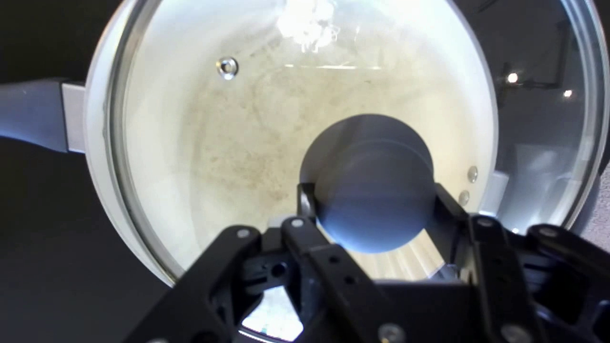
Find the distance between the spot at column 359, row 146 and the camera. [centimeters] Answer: roughly 15.2 centimeters
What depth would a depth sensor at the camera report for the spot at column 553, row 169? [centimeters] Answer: roughly 22.8 centimeters
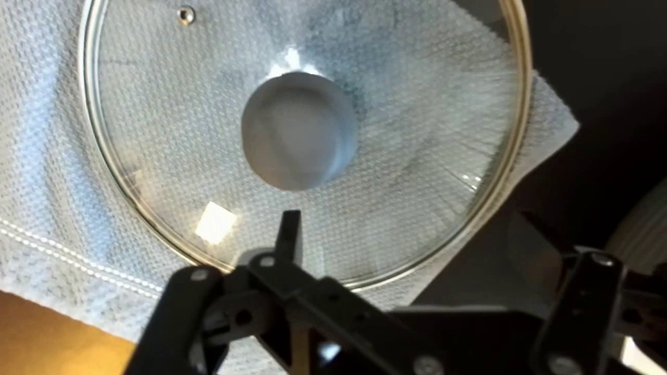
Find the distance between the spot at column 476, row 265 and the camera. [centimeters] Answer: roughly 28.2 centimeters
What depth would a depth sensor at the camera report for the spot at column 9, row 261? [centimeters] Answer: roughly 28.6 centimeters
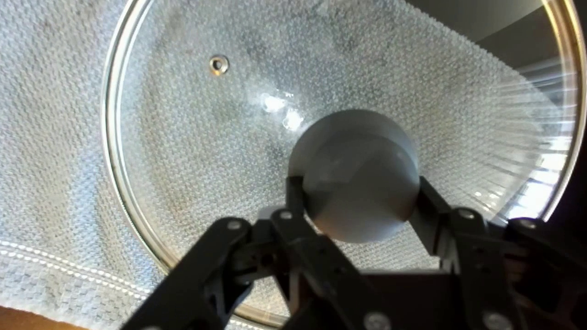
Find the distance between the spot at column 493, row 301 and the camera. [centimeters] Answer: roughly 7.5 centimeters
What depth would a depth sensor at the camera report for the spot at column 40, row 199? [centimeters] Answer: roughly 24.4 centimeters
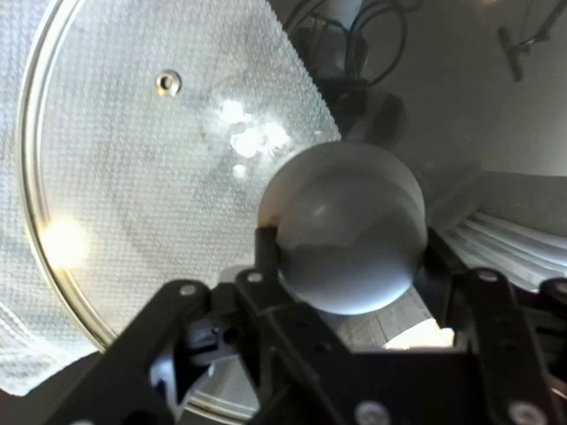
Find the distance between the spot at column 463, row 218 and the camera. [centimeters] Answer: roughly 27.6 centimeters
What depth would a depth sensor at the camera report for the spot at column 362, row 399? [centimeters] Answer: roughly 7.2 centimeters
